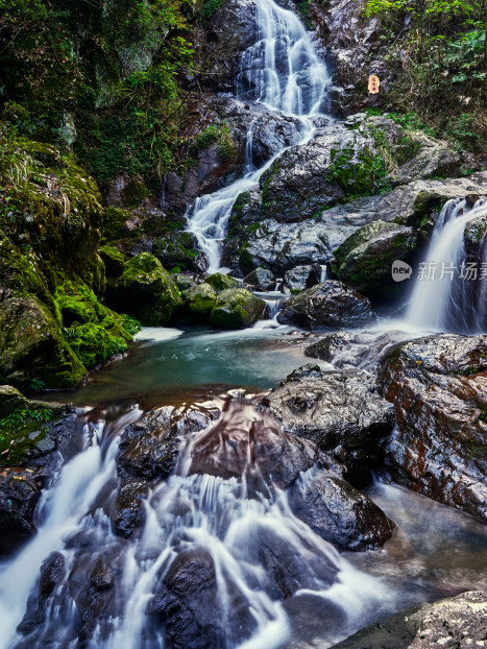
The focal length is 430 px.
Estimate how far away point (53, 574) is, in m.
2.860
